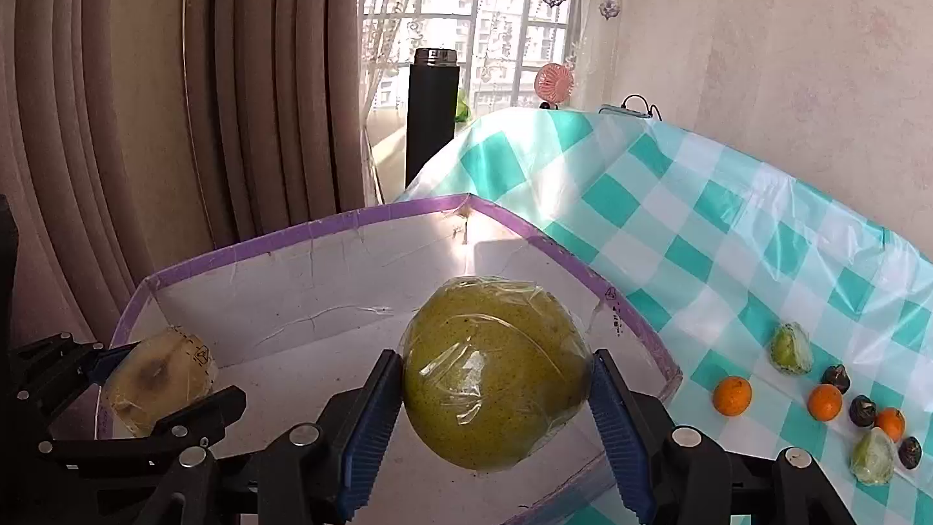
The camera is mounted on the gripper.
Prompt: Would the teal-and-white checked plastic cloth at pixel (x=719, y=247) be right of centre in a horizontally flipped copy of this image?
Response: No.

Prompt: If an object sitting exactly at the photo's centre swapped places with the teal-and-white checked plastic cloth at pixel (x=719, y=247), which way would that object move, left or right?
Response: Right.

